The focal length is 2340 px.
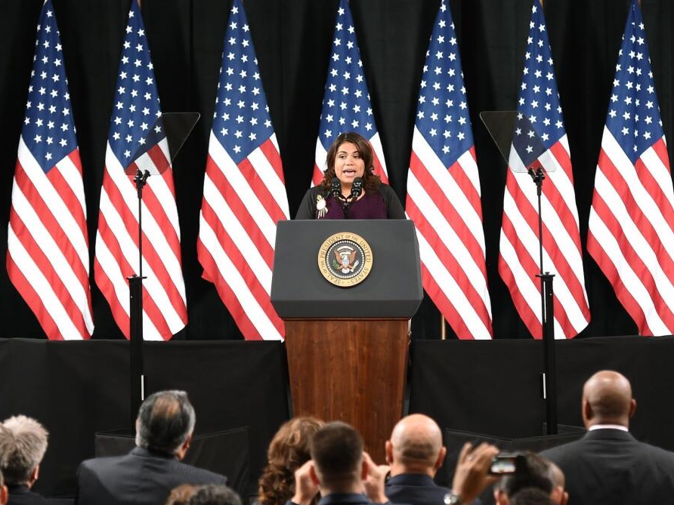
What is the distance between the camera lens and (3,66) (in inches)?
691

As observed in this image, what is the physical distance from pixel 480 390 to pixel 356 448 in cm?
740

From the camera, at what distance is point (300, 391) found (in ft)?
36.1

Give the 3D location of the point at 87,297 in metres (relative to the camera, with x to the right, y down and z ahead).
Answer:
(-1.73, 0.31, 16.24)

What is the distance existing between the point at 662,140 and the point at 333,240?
223 inches

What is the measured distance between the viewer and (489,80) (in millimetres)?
17347

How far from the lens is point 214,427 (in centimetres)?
1363

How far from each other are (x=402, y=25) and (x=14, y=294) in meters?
3.55

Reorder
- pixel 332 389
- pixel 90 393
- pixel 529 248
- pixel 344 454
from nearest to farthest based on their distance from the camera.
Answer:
pixel 344 454
pixel 332 389
pixel 90 393
pixel 529 248

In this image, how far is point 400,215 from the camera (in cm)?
1207

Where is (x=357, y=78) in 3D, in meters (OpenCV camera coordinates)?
(0.15, -1.23, 16.47)

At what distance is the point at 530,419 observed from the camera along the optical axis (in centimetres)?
1353

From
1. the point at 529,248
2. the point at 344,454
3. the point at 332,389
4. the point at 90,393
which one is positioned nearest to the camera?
the point at 344,454

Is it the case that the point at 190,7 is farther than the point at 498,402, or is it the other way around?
the point at 190,7

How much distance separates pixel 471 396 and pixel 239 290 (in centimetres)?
275

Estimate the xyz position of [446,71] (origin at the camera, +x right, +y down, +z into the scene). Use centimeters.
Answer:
(76, -127, 1639)

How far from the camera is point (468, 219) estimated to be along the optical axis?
626 inches

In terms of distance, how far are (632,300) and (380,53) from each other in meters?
2.84

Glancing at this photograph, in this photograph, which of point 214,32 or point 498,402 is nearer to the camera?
point 498,402

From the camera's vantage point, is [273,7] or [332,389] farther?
[273,7]

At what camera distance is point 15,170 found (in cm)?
1664

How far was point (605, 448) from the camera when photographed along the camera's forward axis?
7.61 meters

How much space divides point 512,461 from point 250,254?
1001 centimetres
